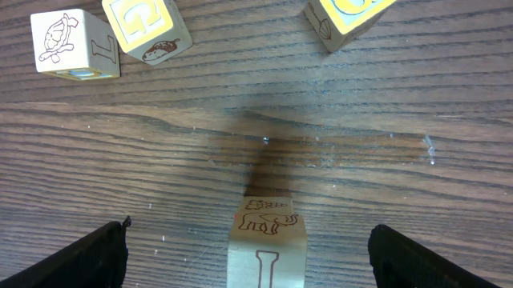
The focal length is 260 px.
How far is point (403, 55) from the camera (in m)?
0.146
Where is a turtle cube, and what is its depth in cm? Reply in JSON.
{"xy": [75, 43], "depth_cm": 13.5}
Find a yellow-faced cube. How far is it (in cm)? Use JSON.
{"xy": [342, 18], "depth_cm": 11.9}
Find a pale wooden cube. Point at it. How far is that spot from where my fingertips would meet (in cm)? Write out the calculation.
Where the fingertips would meet: pixel (253, 238), depth ≈ 9.5 cm
Pale wooden cube: pixel (268, 244), depth ≈ 9.5 cm
Forward = object depth - fingertip depth = 9.5 - 9.5 = 0.0 cm
Right of the fingertips ≈ 0.5 cm
Down from the fingertips ≈ 0.2 cm
Straight-line distance = √(forward² + right² + down²) = √(0.0² + 0.5² + 0.2²) = 0.5 cm
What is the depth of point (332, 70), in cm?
15.0
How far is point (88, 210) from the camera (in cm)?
17.2
